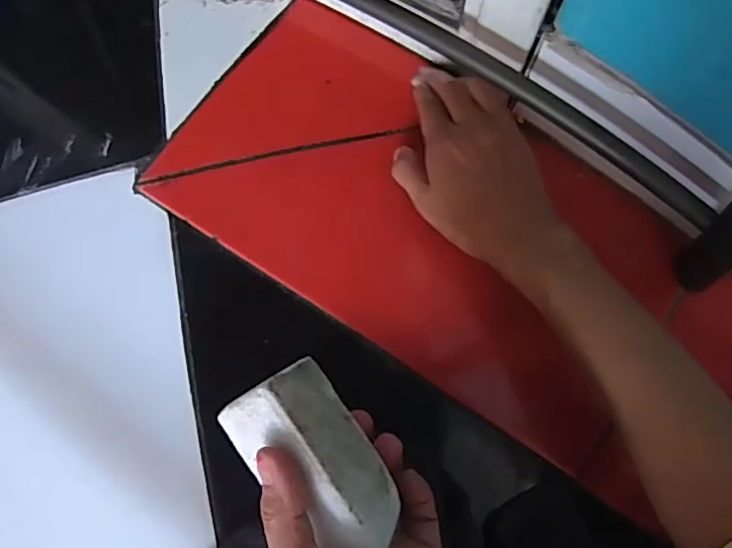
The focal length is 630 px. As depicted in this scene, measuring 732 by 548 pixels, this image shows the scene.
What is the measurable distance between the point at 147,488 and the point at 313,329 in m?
0.15

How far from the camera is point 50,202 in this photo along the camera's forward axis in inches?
17.12

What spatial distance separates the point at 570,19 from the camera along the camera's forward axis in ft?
1.07

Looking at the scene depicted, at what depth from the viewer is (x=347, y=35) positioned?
0.47m

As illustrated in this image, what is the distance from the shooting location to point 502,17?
363 millimetres

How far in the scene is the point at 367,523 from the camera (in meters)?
0.25

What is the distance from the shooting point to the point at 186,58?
0.47m

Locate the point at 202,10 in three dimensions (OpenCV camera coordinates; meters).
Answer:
(-0.132, -0.223, 0.476)

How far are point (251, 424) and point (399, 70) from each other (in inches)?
12.28

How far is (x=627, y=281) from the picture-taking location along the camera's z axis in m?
0.43

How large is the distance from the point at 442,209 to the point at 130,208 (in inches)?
8.78

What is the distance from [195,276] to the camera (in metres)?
0.42

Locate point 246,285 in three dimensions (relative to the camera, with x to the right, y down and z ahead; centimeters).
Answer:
(-8.2, 0.7, 42.1)

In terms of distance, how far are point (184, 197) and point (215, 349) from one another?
11.3cm

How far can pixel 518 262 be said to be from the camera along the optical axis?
1.154ft

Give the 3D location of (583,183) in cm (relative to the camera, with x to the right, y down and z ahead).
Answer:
(16.4, -7.0, 44.8)
